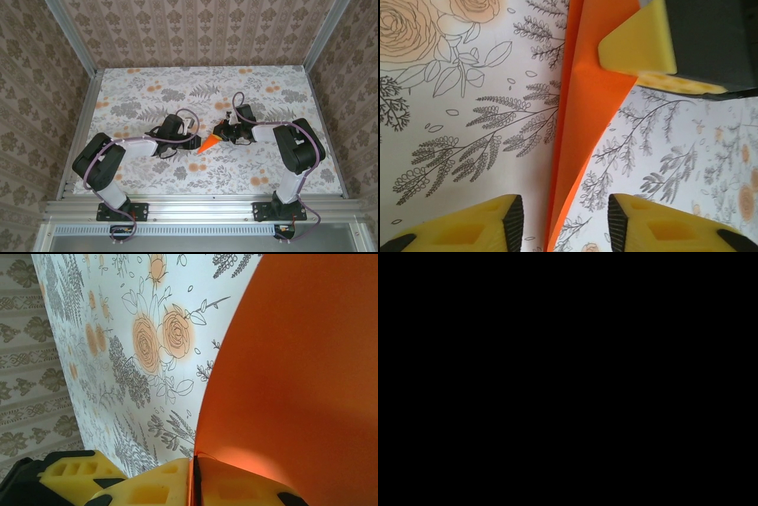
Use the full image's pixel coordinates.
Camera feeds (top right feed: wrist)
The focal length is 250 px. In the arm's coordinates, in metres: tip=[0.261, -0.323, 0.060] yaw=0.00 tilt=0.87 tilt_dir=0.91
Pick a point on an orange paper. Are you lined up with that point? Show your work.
Orange paper: at (581, 112)
Spot straight below the gripper: (515, 193)
Offset right in the picture ≈ 0.026 m
Offset up in the picture ≈ 0.041 m
Picture right, in the arm's axes = (cos(yaw), sin(yaw)) = (cos(0.00), sin(0.00)) = (1.000, 0.000)
Picture up, in the arm's axes = (-sin(yaw), cos(yaw)) = (0.000, 1.000)
Move = offset right · picture right + offset up · picture up = 0.026 · (1.000, 0.000) + 0.041 · (0.000, 1.000) = (0.026, 0.041) m
New position = tip + move = (0.261, -0.323) + (0.026, 0.041) = (0.287, -0.282) m
Distance to move = √(0.026² + 0.041²) = 0.049 m
Lined up (within 0.02 m)? 0.049 ≥ 0.02, so no
